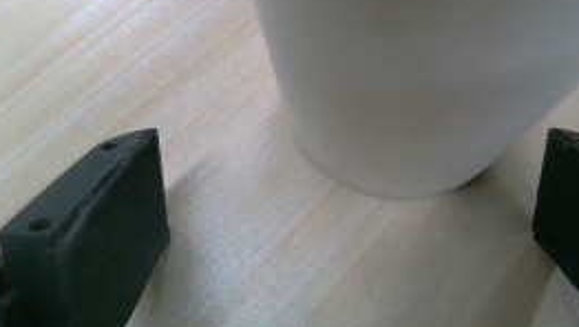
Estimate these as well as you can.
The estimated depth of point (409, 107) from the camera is 7.4cm.
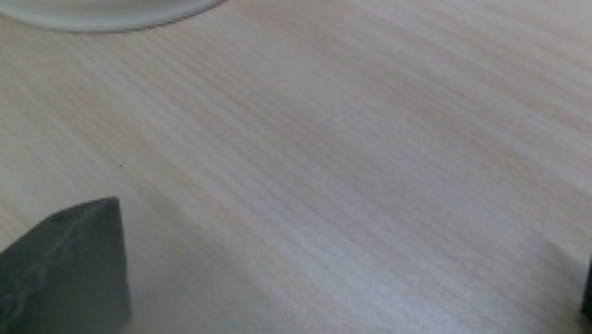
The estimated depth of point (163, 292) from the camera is 10.3cm.
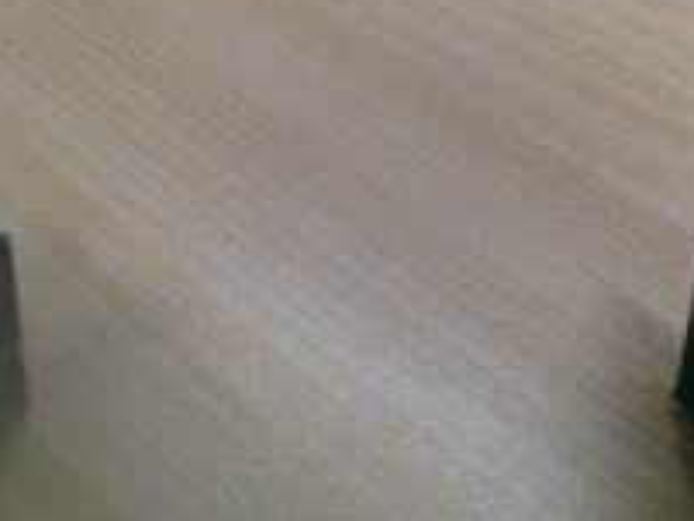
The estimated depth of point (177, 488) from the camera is 9.6cm.
